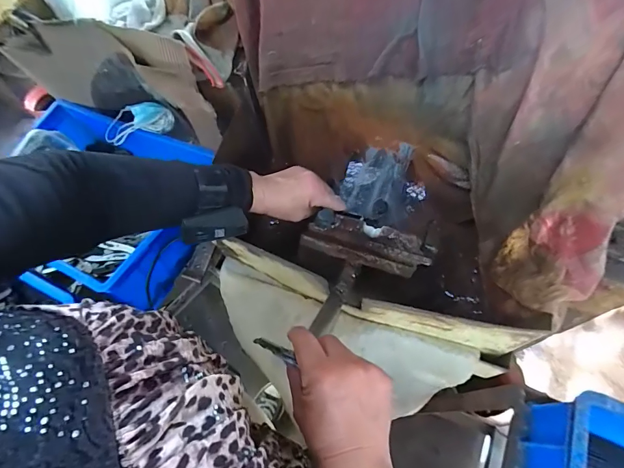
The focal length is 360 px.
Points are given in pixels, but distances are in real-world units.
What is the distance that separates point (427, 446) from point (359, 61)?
1050mm

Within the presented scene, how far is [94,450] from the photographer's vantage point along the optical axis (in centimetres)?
16.4

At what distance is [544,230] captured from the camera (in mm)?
441

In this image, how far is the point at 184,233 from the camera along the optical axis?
1.276 feet

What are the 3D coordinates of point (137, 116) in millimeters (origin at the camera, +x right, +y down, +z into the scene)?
(-326, -219, 672)

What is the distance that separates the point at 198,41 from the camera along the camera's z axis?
0.516 meters

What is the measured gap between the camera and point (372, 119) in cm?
49.9

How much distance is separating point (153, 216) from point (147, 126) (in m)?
0.392

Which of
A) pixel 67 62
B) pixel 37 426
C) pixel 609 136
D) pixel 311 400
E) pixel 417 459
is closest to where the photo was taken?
pixel 37 426

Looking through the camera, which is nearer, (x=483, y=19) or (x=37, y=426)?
(x=37, y=426)

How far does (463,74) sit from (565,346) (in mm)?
1137

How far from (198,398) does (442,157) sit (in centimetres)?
43.8

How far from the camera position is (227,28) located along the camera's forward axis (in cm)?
54.8

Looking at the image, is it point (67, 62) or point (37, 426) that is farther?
point (67, 62)

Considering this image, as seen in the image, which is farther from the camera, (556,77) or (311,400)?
(556,77)

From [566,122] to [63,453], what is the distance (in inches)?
20.46

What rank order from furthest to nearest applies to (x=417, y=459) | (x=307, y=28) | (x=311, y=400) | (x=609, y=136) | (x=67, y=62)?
1. (x=417, y=459)
2. (x=67, y=62)
3. (x=307, y=28)
4. (x=609, y=136)
5. (x=311, y=400)

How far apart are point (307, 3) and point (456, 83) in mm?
202

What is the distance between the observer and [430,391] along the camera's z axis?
610mm

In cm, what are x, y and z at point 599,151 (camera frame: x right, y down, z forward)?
(31.2, -9.0, 38.9)

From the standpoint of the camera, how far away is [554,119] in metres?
0.410

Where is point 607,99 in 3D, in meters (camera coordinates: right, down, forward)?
(0.311, -0.141, 0.378)

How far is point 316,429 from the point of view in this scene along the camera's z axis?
0.912 feet
